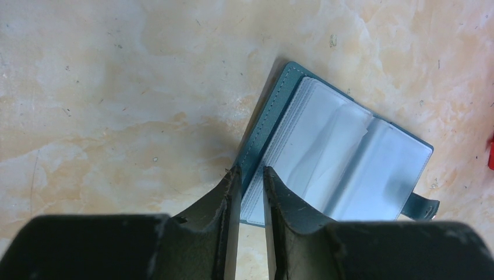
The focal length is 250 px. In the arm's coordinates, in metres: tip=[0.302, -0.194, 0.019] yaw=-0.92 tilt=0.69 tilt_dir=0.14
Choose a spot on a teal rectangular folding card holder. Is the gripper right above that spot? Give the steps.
Teal rectangular folding card holder: pixel (338, 157)
Going straight down, the gripper lands at: (248, 170)
Offset right in the picture ≈ 0.065 m
Offset up in the picture ≈ 0.001 m
Picture right, in the arm's axes = (cos(yaw), sin(yaw)) = (cos(-0.92), sin(-0.92)) = (0.606, -0.796)
Picture up, in the arm's axes = (-sin(yaw), cos(yaw)) = (0.796, 0.606)
Move = offset right × picture right + offset up × picture up = 0.065 × (0.606, -0.796) + 0.001 × (0.796, 0.606) = (0.040, -0.051) m
New position = tip + move = (0.302, -0.194) + (0.040, -0.051) = (0.342, -0.245) m
Distance to move = √(0.040² + (-0.051)²) = 0.065 m
Lined up (within 0.02 m)? 0.065 ≥ 0.02, so no
